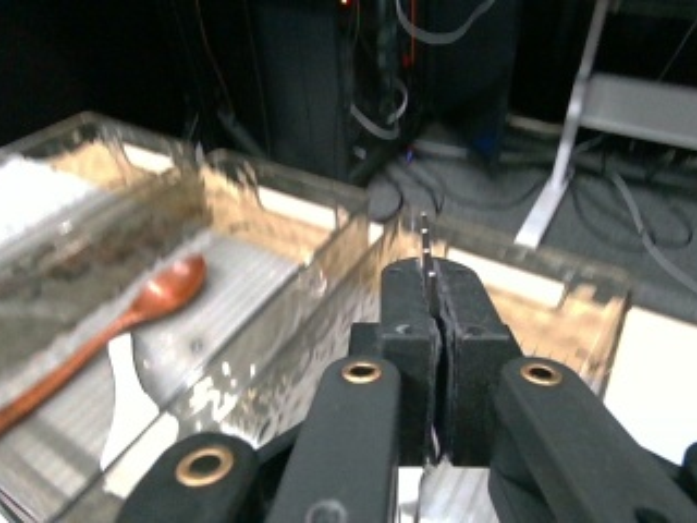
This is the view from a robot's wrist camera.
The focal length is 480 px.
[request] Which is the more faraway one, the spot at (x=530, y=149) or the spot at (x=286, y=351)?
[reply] The spot at (x=530, y=149) is deeper.
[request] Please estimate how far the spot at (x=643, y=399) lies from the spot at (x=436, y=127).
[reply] Estimated: 158.4 cm.
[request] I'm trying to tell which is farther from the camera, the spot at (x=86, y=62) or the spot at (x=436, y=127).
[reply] It would be the spot at (x=436, y=127).
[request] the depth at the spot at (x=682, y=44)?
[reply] It's about 132.3 cm away.
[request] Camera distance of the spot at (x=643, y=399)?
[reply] 29.7 cm.
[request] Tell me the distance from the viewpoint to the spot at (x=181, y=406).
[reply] It's roughly 23.5 cm from the lens.
